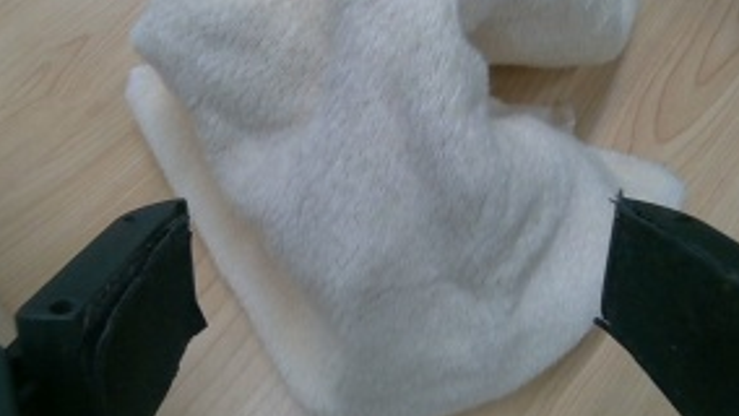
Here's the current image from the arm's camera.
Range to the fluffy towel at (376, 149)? Estimated at 0.175m.
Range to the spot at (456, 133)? Estimated at 0.169m.
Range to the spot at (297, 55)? Estimated at 0.182m.
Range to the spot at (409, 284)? Estimated at 0.185m.
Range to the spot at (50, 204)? Estimated at 0.260m.
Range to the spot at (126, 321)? Estimated at 0.072m.
